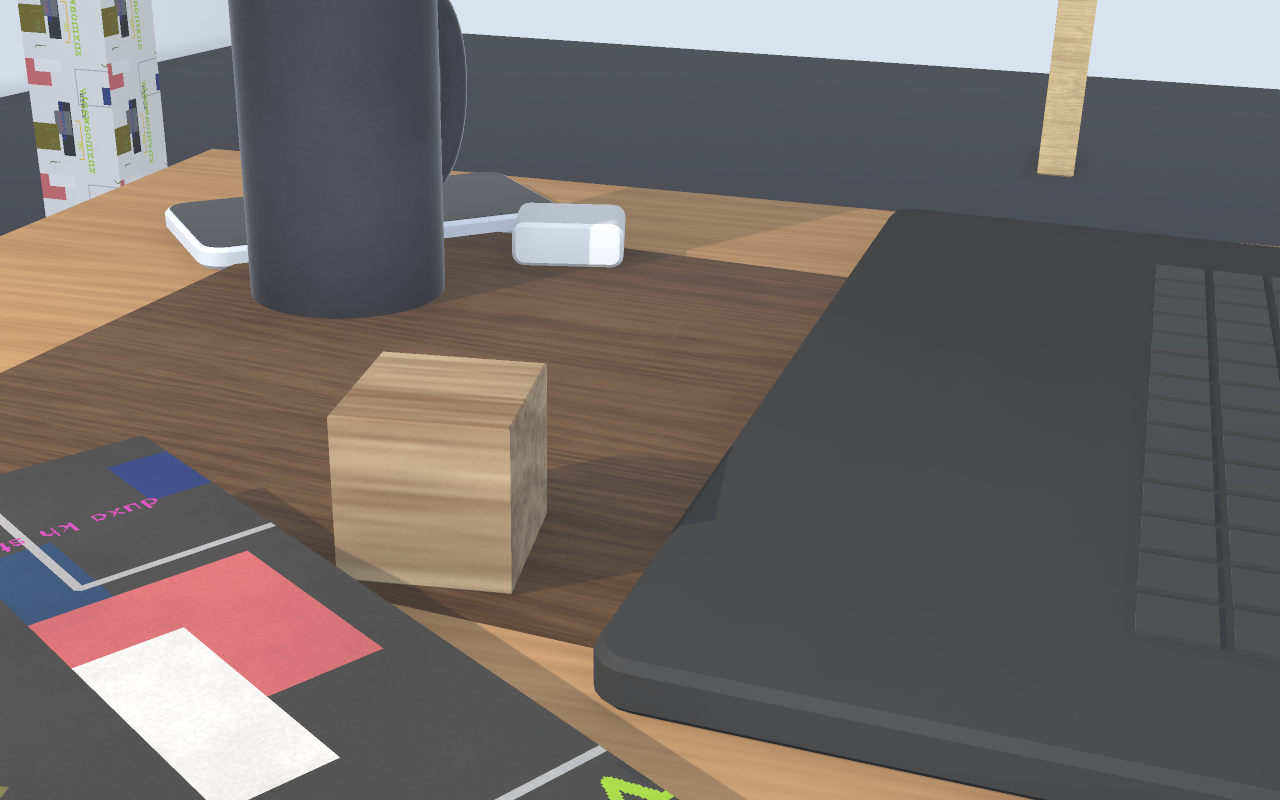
- Estimate the extra distance from the camera to the mug at (347, 150) compared with the cube at (440, 471).
- Estimated 0.151 metres.
- What's the distance to the plug at (569, 235) from the camera position?
- Roughly 0.541 metres.
- what is distance of the spot at (129, 456) to the camera
- Somewhere near 0.341 metres.
- How much farther than the spot at (509, 395) is the spot at (348, 317) from the camera?
- Roughly 0.160 metres farther from the camera.
- Can you tell me which is farther away, the spot at (873, 535) or the spot at (1125, 93)?
- The spot at (1125, 93) is farther.
